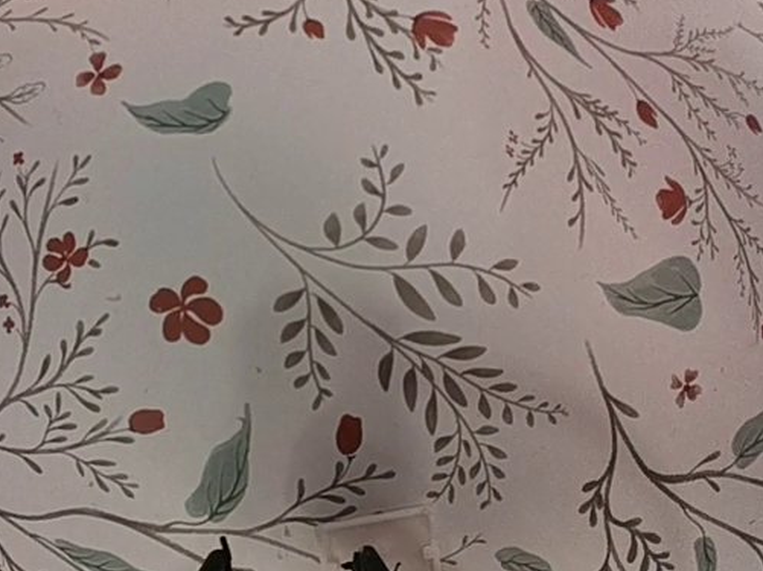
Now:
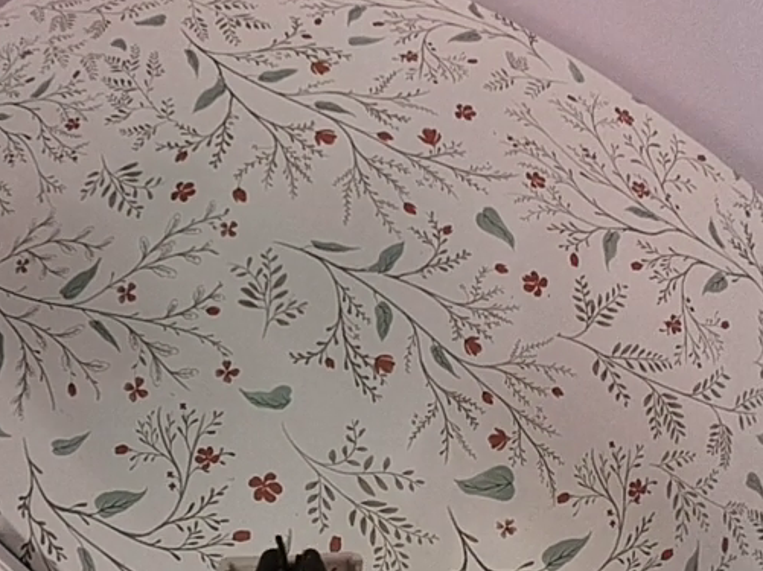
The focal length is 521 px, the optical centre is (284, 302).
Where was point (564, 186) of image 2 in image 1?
out of view
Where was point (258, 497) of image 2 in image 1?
[172, 333]
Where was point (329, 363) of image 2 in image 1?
[313, 28]
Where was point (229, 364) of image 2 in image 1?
[102, 59]
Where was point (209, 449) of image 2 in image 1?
[68, 239]
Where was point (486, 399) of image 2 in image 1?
[645, 117]
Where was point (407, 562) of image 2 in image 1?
[502, 466]
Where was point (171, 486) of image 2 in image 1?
[7, 325]
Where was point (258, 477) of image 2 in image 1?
[169, 289]
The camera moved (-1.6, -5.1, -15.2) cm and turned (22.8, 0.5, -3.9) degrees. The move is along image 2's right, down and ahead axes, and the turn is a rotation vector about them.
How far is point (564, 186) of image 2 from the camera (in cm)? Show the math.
In image 1: out of view, so can't triangulate
Estimated depth ≈ 32.2 cm
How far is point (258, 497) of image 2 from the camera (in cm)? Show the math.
In image 1: (172, 333)
Lens distortion: too large to triangulate
Estimated depth ≈ 26.2 cm
